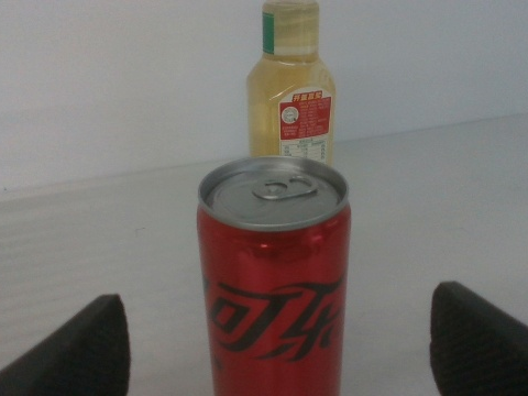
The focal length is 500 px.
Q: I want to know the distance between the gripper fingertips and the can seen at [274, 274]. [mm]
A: 46 millimeters
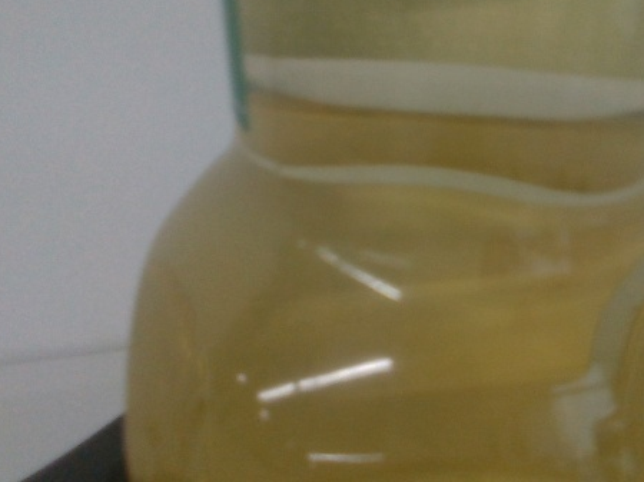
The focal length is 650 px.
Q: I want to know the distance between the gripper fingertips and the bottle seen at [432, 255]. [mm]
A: 172 millimeters
